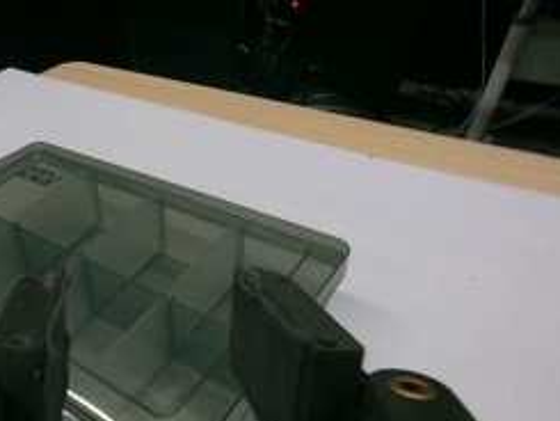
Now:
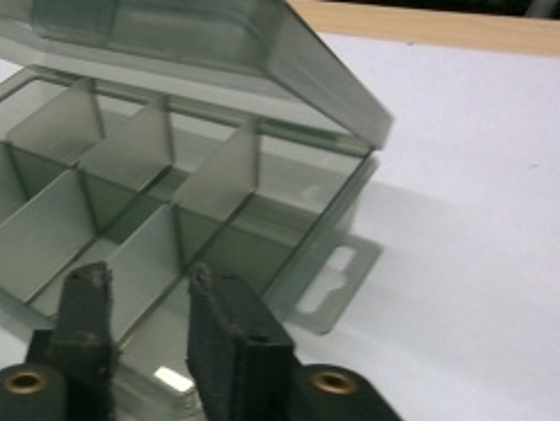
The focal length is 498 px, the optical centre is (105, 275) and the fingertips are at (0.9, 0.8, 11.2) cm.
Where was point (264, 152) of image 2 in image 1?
[246, 252]
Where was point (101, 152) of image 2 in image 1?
[103, 242]
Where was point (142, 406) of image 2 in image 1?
out of view
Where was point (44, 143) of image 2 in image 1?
[48, 225]
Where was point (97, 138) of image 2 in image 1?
[96, 224]
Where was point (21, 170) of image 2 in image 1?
[26, 252]
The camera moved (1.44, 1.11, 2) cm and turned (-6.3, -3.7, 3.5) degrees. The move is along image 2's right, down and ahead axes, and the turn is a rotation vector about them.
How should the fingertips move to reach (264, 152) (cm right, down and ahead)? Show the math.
In image 1: (246, 252)
Lens distortion: small, but the shift is too small to rely on once the turn is undone
Estimated depth ≈ 22.0 cm
Right of the camera = (x - centre x) · depth / focal length = (264 - 105) · 22.0 / 498 = 7.0 cm
Down from the camera = (y - centre y) · depth / focal length = (152 - 275) · 22.0 / 498 = -5.4 cm
Offset = (right, down, depth) - fingertips = (7.0, -5.4, 22.0) - (0.9, 0.8, 11.2) = (6.1, -6.2, 10.8) cm
Between the fingers? no
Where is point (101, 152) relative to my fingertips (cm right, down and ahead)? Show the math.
In image 1: (103, 242)
Lens distortion: small
With the camera's turn undone = (103, 242) rotated by (6.3, 3.7, -3.5) degrees = (132, 185)
Shift in y = 185 - 152 = 33 px
Pixels from centre = 185 - 275 = -90 px
Depth = (focal length · move down - pixels from centre · move ahead) / shift = (498 · 1.11 - (-90) · 2) / 33 = (552.78 - (-180)) / 33 = 732.78 / 33 = 22.2 cm
Right of the camera = (x - centre x) · depth / focal length = (101 - 105) · 22.2 / 498 = -0.2 cm
Down from the camera = (y - centre y) · depth / focal length = (152 - 275) · 22.2 / 498 = -5.5 cm
Offset = (right, down, depth) - fingertips = (-0.2, -5.5, 22.2) - (0.9, 0.8, 11.2) = (-1.1, -6.3, 11.0) cm
Between the fingers? no
